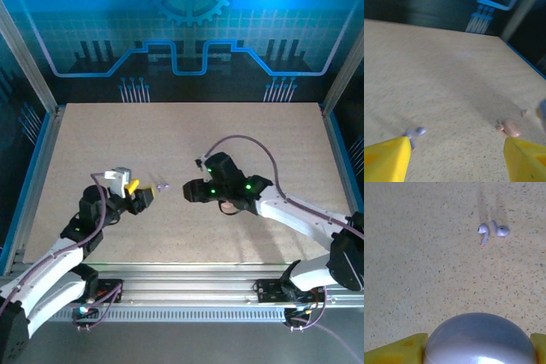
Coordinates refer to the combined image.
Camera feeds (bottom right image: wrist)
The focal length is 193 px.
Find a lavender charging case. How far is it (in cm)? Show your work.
Pixel: (480, 361)
Endpoints: (425, 350), (534, 350)
Span in pixels = 534 − 425 = 109 px
True span ≈ 4.3 cm
Distance = focal length × true span ÷ span in pixels = 193 × 4.3 ÷ 109 = 7.6 cm
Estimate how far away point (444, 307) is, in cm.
28.9
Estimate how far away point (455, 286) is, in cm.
28.8
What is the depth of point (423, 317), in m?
0.304
